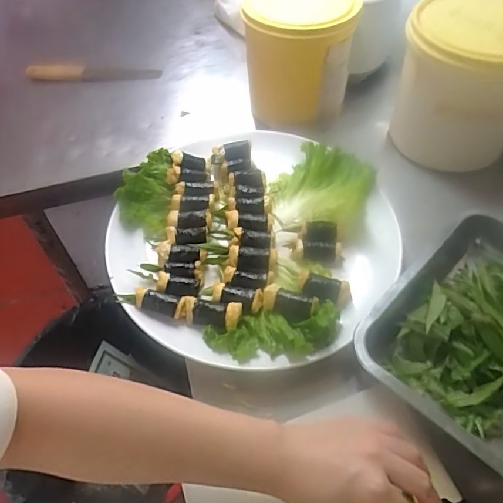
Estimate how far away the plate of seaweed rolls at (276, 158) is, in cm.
54.7
